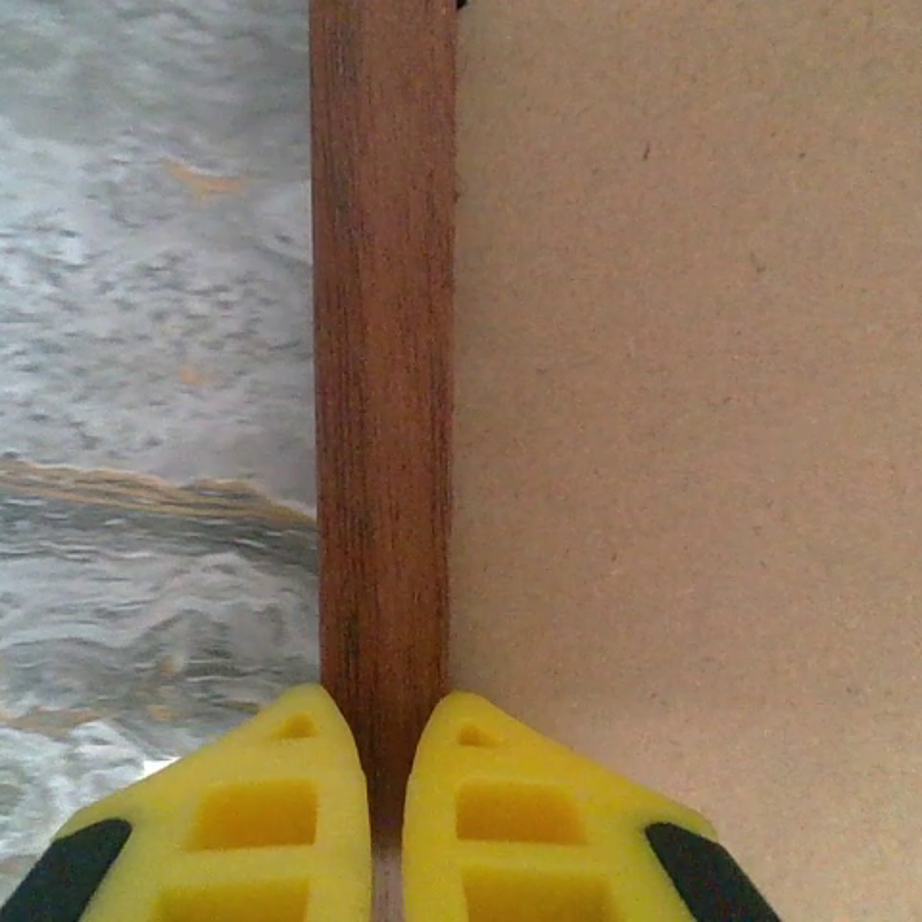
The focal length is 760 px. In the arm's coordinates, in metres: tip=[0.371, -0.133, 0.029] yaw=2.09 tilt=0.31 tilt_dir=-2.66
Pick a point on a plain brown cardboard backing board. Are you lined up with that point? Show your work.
Plain brown cardboard backing board: at (719, 456)
Going straight down, the gripper lands at: (386, 705)
Gap right in the picture ≈ 0.043 m
Gap up in the picture ≈ 0.035 m
Picture right, in the arm's axes = (cos(yaw), sin(yaw)) = (cos(2.09), sin(2.09)) = (-0.496, 0.868)
Picture up, in the arm's axes = (-sin(yaw), cos(yaw)) = (-0.868, -0.496)
Move = gap right * picture right + gap up * picture up = 0.043 * (-0.496, 0.868) + 0.035 * (-0.868, -0.496) = (-0.052, 0.020) m
Target = tip + move = (0.371, -0.133) + (-0.052, 0.020) = (0.319, -0.113) m
Distance to move = sqrt((-0.052)^2 + 0.020^2) = 0.056 m
Lined up (within 0.02 m)? 0.056 >= 0.02, so no
